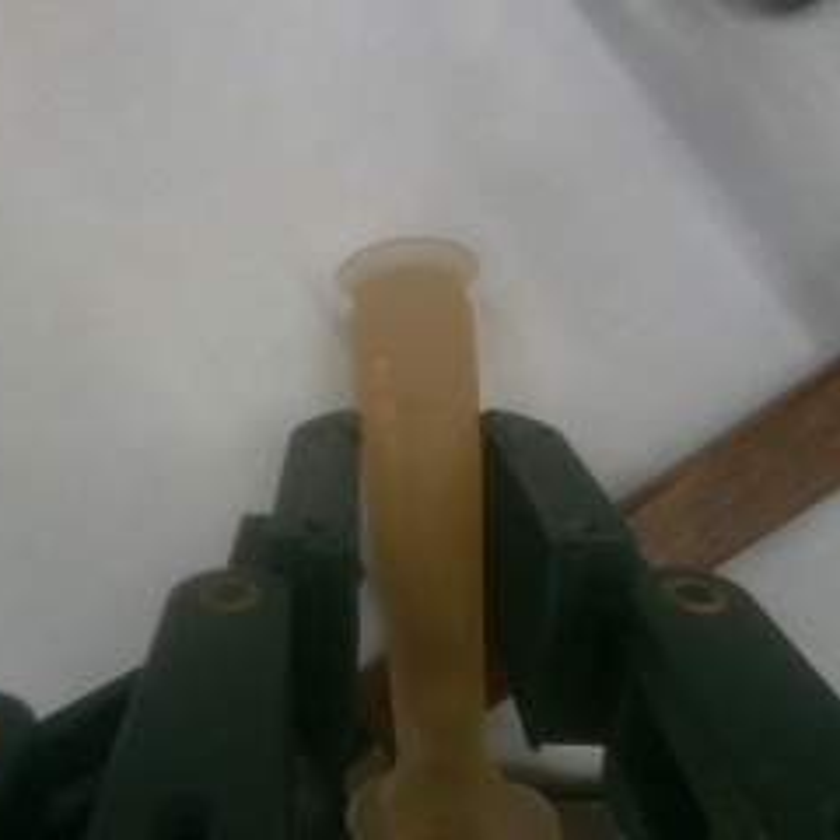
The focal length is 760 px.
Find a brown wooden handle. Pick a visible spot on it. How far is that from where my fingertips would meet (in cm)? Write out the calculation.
Where the fingertips would meet: pixel (412, 465), depth ≈ 11.2 cm
Brown wooden handle: pixel (799, 435), depth ≈ 10.9 cm
Forward = object depth - fingertip depth = 10.9 - 11.2 = -0.3 cm
Right of the fingertips ≈ 5.6 cm
Down from the fingertips ≈ -0.4 cm
Straight-line distance = √(forward² + right² + down²) = √((-0.3)² + 5.6² + (-0.4)²) = 5.6 cm
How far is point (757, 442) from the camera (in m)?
0.110
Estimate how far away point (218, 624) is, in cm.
6.3
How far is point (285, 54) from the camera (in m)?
0.131
